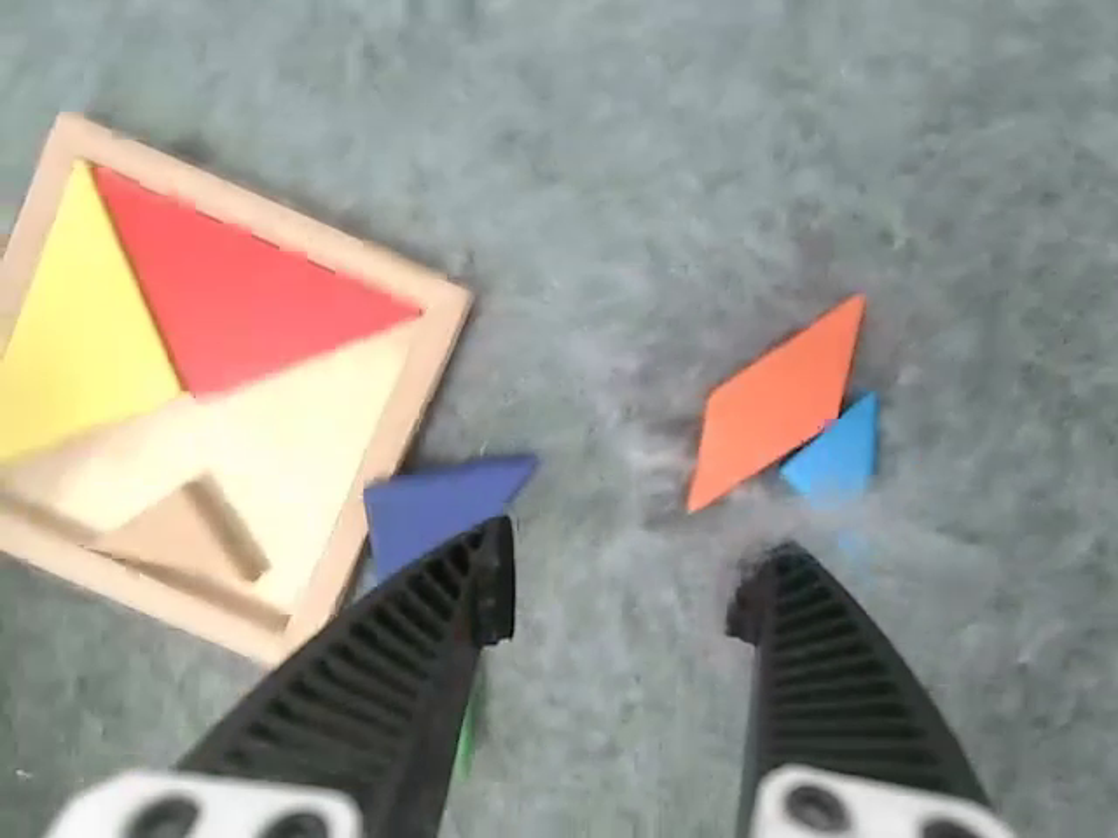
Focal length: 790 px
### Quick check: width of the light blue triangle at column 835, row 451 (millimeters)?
About 20 mm, judging by the image.

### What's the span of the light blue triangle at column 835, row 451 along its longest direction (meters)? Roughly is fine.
Somewhere around 0.03 m.

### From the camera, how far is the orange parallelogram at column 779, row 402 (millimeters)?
Maybe 219 mm.

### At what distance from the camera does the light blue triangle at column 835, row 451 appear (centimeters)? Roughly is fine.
I'd say 22 cm.

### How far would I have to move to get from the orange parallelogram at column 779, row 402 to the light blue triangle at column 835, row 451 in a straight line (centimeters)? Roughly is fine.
I get 2 cm.

